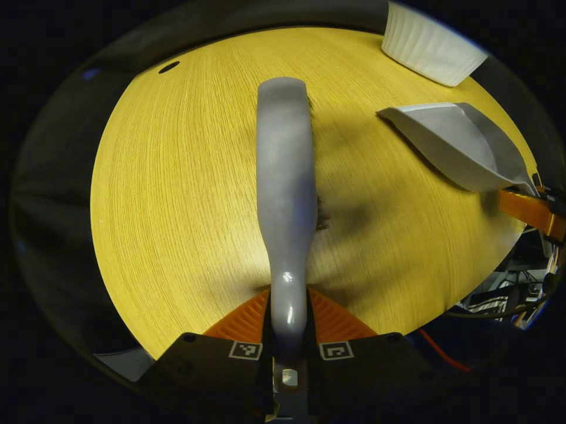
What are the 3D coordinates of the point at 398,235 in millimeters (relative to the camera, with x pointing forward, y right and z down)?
(128, 91, 21)

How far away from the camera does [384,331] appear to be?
120mm

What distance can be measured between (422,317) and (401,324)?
2.6cm

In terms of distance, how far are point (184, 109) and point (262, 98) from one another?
10.2cm

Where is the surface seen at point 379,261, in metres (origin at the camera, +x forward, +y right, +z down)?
(0.128, 0.075, 0.043)

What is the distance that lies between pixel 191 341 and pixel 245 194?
0.381 ft

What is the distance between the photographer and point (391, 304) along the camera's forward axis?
122 millimetres

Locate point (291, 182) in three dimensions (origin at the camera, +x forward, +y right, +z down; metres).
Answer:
(0.104, 0.005, -0.019)

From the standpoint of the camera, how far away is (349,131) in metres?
0.139

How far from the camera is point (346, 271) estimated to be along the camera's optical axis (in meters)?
0.130

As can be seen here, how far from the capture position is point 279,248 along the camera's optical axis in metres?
0.104

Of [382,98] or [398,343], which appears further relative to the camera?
[382,98]

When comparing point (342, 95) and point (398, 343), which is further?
point (342, 95)

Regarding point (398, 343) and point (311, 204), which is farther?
point (311, 204)

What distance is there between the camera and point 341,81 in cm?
14.2

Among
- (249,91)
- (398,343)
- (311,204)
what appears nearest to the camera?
(398,343)

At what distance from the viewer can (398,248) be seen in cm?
12.7

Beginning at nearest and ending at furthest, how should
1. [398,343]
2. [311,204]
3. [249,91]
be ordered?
[398,343] → [311,204] → [249,91]

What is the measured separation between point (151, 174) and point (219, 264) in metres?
0.118

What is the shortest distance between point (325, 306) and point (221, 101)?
21.5 cm

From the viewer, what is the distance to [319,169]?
0.454 ft

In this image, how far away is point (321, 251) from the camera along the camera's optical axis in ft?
0.435

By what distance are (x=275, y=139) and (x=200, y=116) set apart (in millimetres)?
103
